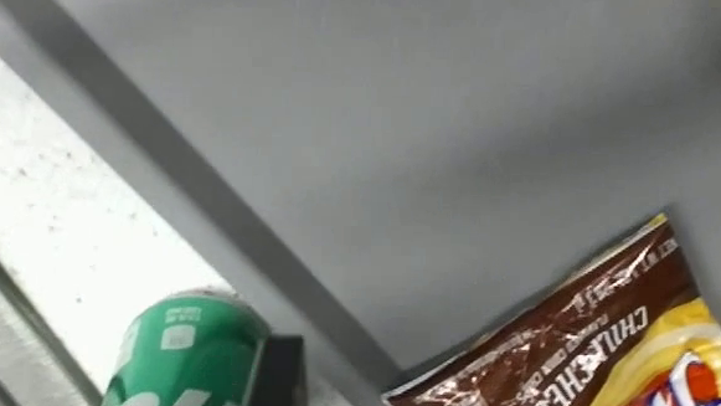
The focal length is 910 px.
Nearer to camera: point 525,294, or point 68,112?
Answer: point 68,112
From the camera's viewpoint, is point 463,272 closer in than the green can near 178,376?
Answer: no
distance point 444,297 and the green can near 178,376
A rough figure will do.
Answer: 107 mm
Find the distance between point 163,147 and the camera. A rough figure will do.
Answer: 298 mm
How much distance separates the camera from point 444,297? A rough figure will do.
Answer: 341 mm
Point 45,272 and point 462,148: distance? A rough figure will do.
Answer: 155 mm
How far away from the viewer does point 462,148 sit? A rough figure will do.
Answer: 314 mm
